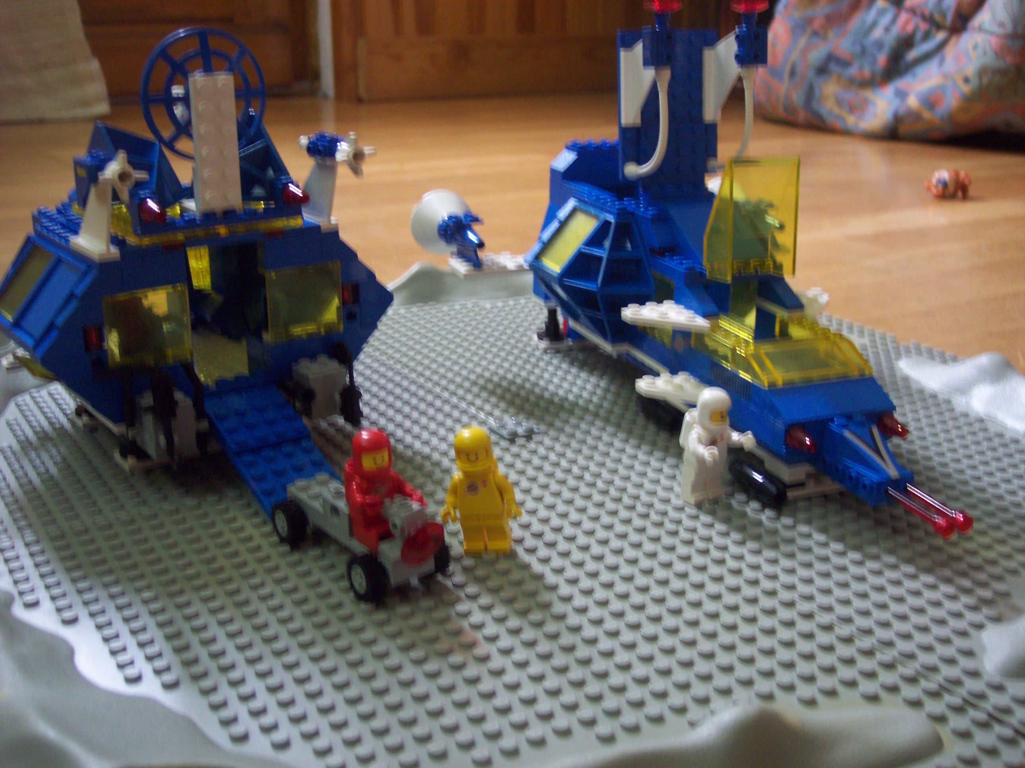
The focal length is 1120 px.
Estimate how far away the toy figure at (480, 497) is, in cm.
37.4
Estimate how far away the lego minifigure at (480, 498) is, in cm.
37.4
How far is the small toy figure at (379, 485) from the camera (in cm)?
35.8
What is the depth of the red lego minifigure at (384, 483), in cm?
35.8
